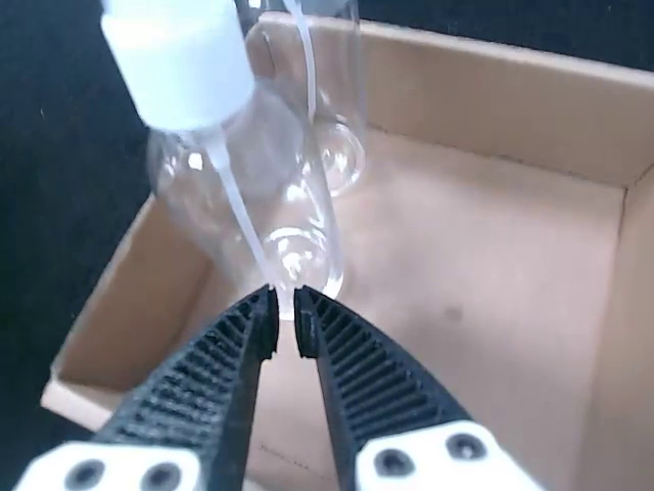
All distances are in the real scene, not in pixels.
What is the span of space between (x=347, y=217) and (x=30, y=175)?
0.527ft

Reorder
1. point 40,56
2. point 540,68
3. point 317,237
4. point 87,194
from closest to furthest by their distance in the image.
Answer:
point 540,68 < point 317,237 < point 87,194 < point 40,56

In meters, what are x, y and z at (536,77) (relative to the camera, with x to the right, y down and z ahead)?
(0.069, -0.052, 0.148)

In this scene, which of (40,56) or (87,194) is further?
(40,56)

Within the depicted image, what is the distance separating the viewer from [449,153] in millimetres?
195

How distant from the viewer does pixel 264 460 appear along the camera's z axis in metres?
0.160

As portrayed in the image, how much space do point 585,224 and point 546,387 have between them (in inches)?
2.46

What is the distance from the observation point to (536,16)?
219mm

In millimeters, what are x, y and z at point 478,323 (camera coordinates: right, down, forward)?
(56, 30, 166)

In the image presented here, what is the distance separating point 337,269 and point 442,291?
0.041 metres

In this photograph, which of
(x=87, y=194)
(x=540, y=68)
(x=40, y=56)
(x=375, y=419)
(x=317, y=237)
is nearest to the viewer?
(x=375, y=419)

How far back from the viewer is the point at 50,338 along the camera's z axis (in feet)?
0.631

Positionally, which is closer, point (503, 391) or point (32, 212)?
point (503, 391)

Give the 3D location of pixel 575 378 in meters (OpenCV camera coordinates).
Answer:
(0.084, 0.046, 0.154)

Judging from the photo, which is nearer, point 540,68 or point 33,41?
point 540,68

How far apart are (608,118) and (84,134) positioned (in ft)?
0.753

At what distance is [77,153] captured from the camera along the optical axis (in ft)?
0.756

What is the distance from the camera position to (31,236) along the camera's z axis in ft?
0.701

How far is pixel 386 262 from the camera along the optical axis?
0.181m

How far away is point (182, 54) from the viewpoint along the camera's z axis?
80mm

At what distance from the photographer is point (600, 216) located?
0.572ft

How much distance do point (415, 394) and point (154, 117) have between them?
7.3 centimetres
